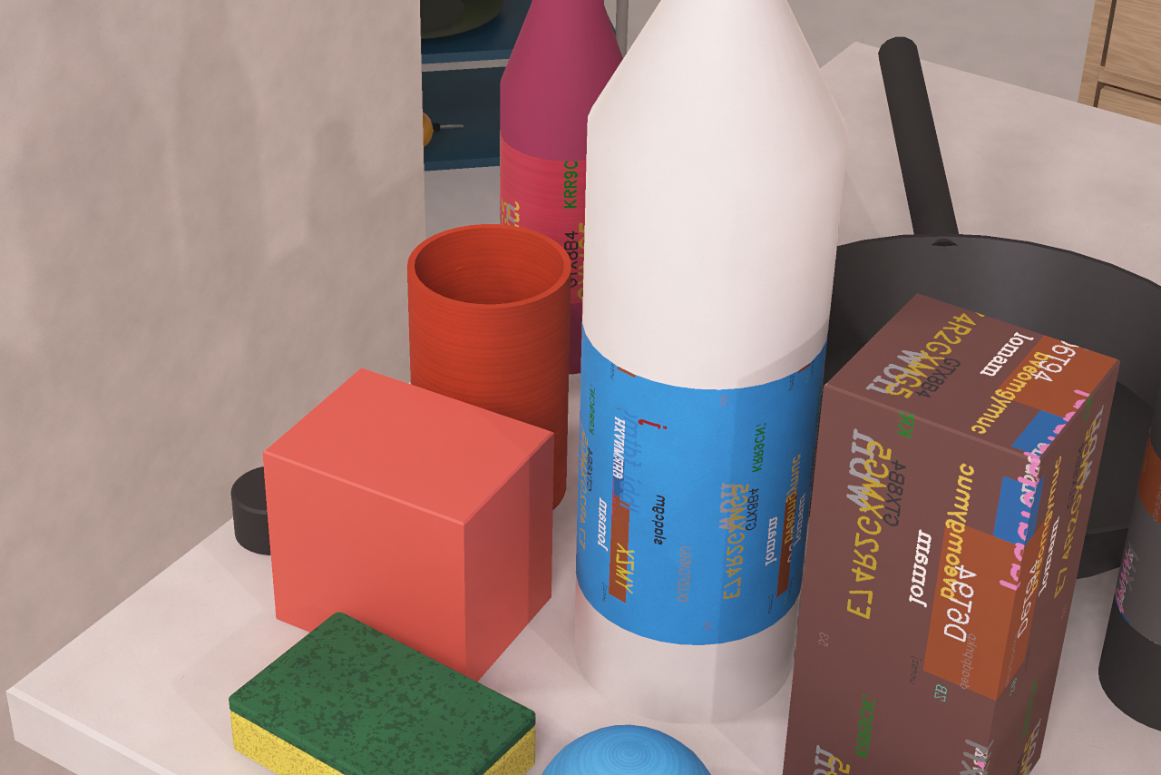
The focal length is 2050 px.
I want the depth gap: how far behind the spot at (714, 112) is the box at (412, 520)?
108 millimetres.
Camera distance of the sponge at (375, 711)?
748 millimetres.
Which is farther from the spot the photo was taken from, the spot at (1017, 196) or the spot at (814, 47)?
The spot at (814, 47).
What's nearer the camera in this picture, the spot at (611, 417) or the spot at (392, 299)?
The spot at (611, 417).
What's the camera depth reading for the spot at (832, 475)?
672 millimetres.
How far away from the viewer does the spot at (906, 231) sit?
1102 millimetres.
